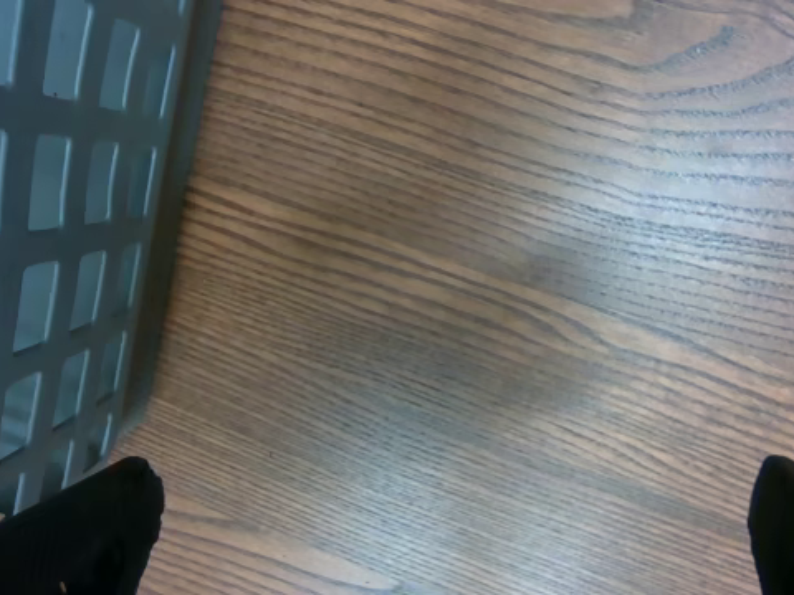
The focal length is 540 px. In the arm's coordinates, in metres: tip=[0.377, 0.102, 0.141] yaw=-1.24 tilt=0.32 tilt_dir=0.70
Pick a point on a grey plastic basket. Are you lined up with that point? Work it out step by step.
Grey plastic basket: at (20, 154)
Where the gripper would land: (483, 324)
Error right in the image ≈ -0.110 m
Error up in the image ≈ 0.062 m
Image right, in the arm's axes = (cos(yaw), sin(yaw)) = (cos(-1.24), sin(-1.24)) = (0.325, -0.946)
Image up, in the arm's axes = (-sin(yaw), cos(yaw)) = (0.946, 0.325)
Move = error right × image right + error up × image up = -0.110 × (0.325, -0.946) + 0.062 × (0.946, 0.325) = (0.023, 0.124) m
Target = tip + move = (0.377, 0.102) + (0.023, 0.124) = (0.400, 0.226) m
Distance to move = √(0.023² + 0.124²) = 0.126 m
Lined up (within 0.02 m)? 0.126 ≥ 0.02, so no
